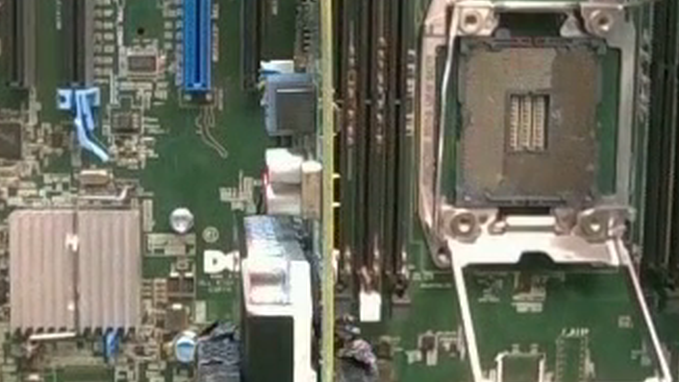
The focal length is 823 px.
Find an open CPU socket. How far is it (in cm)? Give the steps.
Position in the image: (528, 115)
Edges: (421, 214), (629, 193)
Size in pixels = sqrt((629 - 421)^2 + (214 - 193)^2) = 209 px
True size: about 7.5 cm
Depth = focal length * true size / size in pixels = 823 * 7.5 / 209 = 29.5 cm
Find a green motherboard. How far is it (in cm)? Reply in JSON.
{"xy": [138, 144], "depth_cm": 28.6}
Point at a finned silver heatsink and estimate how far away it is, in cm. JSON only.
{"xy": [74, 267], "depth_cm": 28.5}
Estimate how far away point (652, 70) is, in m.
0.287
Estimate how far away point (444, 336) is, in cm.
29.4
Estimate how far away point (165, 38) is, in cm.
28.4
